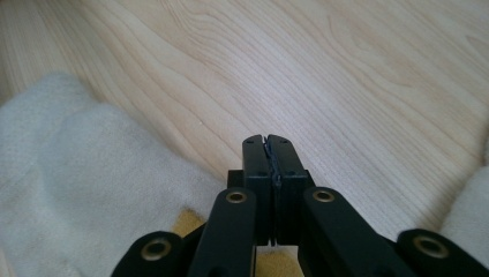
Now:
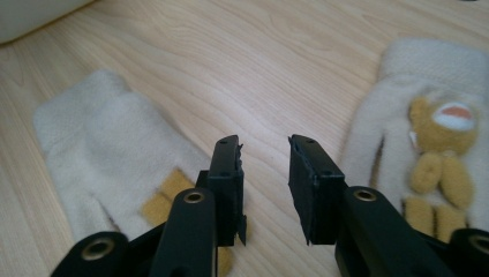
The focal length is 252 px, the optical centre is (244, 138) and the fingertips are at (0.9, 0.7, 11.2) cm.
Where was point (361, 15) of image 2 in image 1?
[464, 36]
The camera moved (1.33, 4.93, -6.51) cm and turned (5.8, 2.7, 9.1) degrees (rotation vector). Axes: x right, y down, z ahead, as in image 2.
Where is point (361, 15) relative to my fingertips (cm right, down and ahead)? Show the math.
Match in image 1: (464, 36)
Lens distortion: small
Without the rotation = (464, 36) rotated by (-5.8, -2.7, -9.1) degrees = (421, 38)
Parallax in x = 421 - 361 = 60 px
Pixels from centre = 421 - 244 = 177 px
Depth = (focal length * move right - pixels from centre * move ahead) / parallax = (252 * 1.33 - 177 * (-6.51)) / 60 = (335.16 - (-1152.27)) / 60 = 1487.43 / 60 = 24.8 cm
Right of the camera ~ 11.7 cm
Down from the camera ~ -12.2 cm
Offset = (right, down, depth) - fingertips = (11.7, -12.2, 24.8) - (0.9, 0.7, 11.2) = (10.8, -12.9, 13.6) cm
Between the fingers? no
